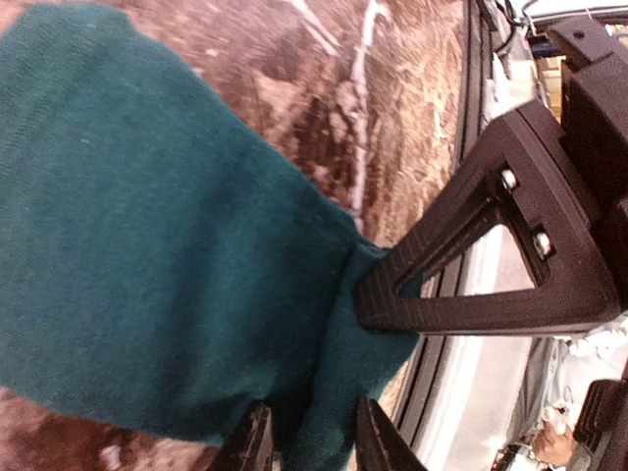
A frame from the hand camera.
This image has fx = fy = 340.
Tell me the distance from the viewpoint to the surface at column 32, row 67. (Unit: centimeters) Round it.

~5 cm.

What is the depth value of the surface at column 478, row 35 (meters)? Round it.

~0.25 m.

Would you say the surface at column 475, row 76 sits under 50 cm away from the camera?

Yes.

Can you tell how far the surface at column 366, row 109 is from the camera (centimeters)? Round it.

~13 cm.

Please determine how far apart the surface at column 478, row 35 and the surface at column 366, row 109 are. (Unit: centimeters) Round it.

~24 cm.

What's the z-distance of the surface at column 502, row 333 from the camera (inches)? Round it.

~3 in.

